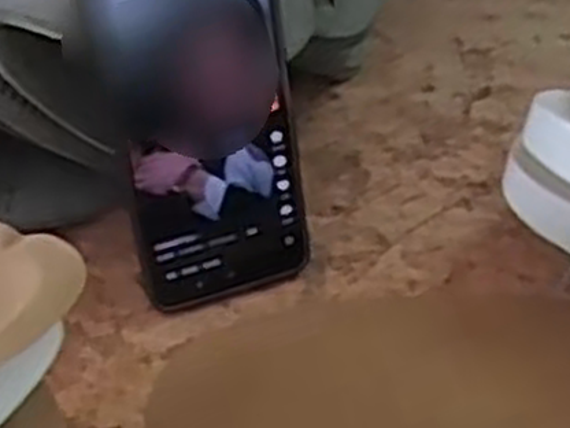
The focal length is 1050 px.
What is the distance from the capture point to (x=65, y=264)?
1.059ft

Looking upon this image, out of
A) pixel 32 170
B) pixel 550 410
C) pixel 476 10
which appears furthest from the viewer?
pixel 476 10

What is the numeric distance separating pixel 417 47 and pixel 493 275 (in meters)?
0.17

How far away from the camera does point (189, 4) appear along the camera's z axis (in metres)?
0.42

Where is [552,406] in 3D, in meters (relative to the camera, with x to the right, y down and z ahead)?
(0.109, 0.078, 0.436)

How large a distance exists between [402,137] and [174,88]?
0.557 feet

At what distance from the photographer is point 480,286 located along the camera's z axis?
1.595 ft

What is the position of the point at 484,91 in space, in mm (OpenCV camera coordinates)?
(108, -67, 582)

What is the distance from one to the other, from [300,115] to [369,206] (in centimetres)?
7.2

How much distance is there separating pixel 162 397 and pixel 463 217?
0.578 feet

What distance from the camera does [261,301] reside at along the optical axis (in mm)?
483

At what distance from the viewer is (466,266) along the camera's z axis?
49.8 cm

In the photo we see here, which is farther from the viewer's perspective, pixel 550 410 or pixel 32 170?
pixel 32 170

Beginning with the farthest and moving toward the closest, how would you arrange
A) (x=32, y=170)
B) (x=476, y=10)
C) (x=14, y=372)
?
(x=476, y=10), (x=32, y=170), (x=14, y=372)

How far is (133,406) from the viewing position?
1.446ft

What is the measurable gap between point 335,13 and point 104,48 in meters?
0.15

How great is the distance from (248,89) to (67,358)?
0.463 ft

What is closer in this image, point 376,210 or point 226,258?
point 226,258

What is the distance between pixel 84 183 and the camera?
19.85 inches

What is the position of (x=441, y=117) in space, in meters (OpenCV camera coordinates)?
(0.083, -0.052, 0.568)

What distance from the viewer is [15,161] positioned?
1.627 ft

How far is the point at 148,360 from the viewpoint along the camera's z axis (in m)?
0.46

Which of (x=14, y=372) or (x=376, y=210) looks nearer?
(x=14, y=372)
